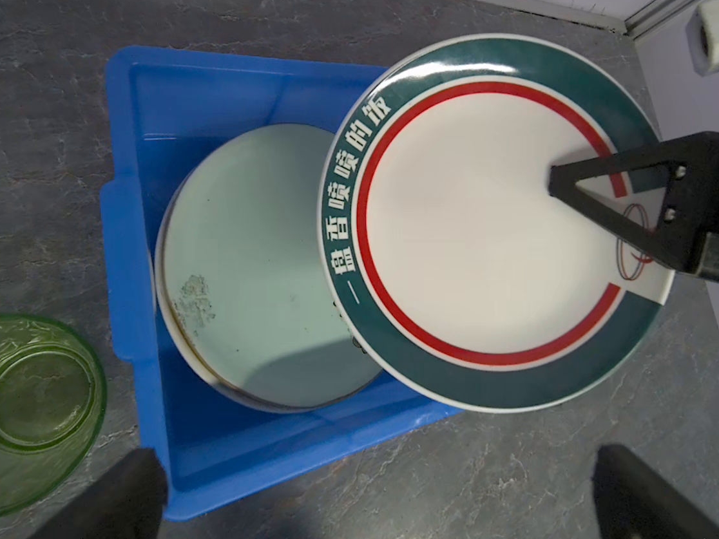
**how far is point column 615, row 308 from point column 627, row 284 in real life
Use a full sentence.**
The distance separating point column 627, row 284 and point column 615, row 308 is roughly 14 mm.

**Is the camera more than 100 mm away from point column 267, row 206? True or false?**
True.

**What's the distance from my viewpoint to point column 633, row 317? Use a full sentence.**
The z-distance from the camera to point column 633, row 317 is 244 mm.

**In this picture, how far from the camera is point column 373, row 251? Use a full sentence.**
Looking through the camera, point column 373, row 251 is about 260 mm away.

